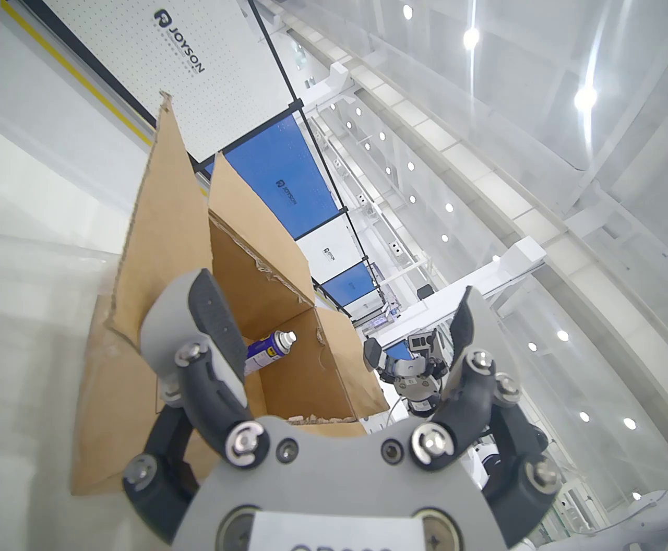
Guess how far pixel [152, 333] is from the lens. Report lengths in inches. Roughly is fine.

Around 3 inches.

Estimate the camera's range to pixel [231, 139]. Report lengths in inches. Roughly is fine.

Close to 83 inches.

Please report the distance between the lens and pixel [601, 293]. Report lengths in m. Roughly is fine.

Approximately 4.22 metres.

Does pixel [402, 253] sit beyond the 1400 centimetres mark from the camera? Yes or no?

no

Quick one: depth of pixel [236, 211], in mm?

About 342 millimetres.

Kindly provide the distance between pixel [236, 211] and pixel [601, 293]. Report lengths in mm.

About 6279 millimetres.

